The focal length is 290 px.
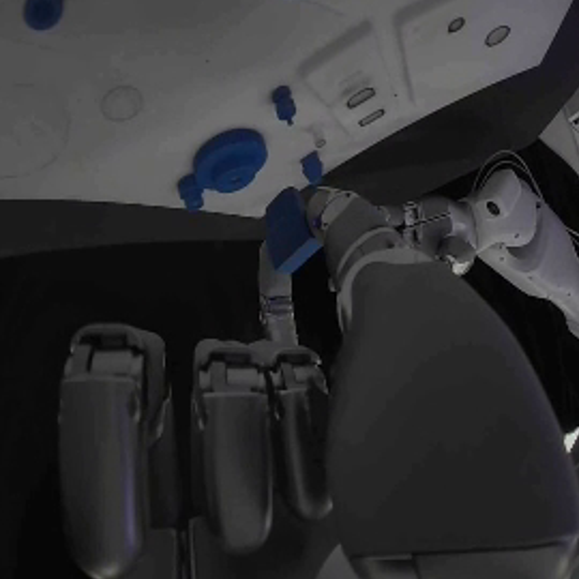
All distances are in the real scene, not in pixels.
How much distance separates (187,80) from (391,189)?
18.10 inches

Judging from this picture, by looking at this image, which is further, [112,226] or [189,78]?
[112,226]

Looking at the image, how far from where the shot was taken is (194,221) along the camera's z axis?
0.33m

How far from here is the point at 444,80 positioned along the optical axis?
210 mm

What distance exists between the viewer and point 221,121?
0.635 ft

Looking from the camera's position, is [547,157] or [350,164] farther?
[547,157]

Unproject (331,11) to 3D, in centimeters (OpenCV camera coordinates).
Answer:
(1.8, -12.5, 13.4)

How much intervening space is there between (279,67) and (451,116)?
9.90 inches

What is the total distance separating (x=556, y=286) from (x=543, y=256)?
0.189 feet

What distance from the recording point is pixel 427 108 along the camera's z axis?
0.26 metres

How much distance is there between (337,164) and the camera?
33.8 cm

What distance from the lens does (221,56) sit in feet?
0.46

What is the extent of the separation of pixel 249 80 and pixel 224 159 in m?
0.06

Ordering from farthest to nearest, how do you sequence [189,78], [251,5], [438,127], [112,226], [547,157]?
[547,157] > [438,127] > [112,226] > [189,78] > [251,5]

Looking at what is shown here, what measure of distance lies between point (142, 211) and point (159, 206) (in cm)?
1.7

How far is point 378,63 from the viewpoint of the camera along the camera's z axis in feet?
0.57

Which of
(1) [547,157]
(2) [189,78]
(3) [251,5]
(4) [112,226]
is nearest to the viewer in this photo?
(3) [251,5]

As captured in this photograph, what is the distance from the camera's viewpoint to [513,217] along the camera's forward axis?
30.6 cm

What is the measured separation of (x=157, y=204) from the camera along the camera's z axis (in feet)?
0.84

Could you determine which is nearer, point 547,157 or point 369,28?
point 369,28

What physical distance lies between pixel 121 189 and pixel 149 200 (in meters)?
0.04

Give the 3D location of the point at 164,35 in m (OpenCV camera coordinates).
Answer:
(-0.059, -0.090, 0.107)

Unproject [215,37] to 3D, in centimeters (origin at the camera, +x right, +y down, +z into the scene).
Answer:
(-4.1, -10.3, 12.7)
